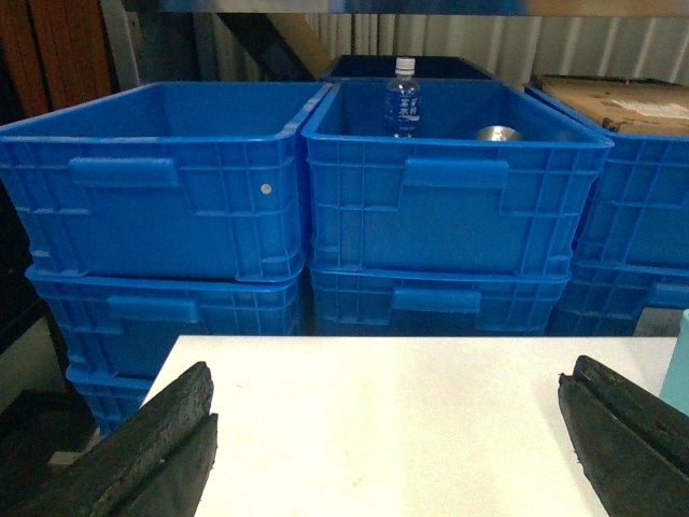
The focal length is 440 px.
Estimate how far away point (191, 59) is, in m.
1.033
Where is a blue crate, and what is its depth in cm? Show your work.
Position in the image: (441, 201)
Endpoints: (311, 172), (593, 180)
Size in the image = sqrt((593 - 311)**2 + (180 - 172)**2) = 282 px
Real size ~ 29.4 cm
Depth = focal length * real size / size in the image = 440 * 29.4 / 282 = 45.9 cm
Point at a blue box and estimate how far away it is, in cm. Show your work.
Position in the image: (121, 323)
Endpoints: (56, 320), (300, 331)
Size in the image = sqrt((300 - 56)**2 + (331 - 320)**2) = 244 px
Real size ~ 30.2 cm
Depth = focal length * real size / size in the image = 440 * 30.2 / 244 = 54.5 cm
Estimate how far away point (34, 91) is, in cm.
79.7
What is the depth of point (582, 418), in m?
0.094
